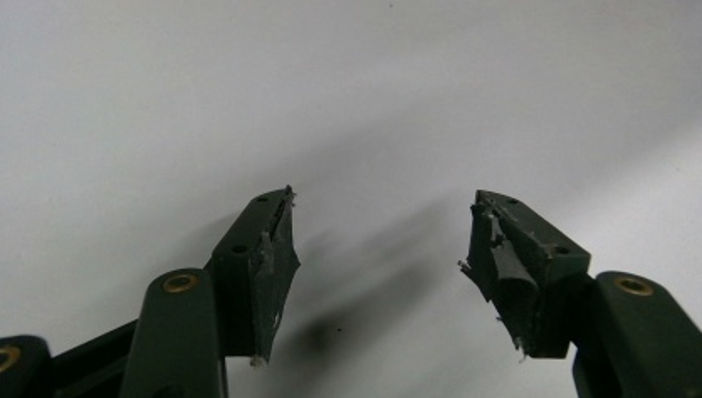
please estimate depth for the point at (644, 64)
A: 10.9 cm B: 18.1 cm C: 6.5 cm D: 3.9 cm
B

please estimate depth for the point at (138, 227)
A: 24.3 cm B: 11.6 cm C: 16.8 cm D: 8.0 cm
B

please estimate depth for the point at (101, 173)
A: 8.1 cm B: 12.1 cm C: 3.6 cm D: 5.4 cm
B

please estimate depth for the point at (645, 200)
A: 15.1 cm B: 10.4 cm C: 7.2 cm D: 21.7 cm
A

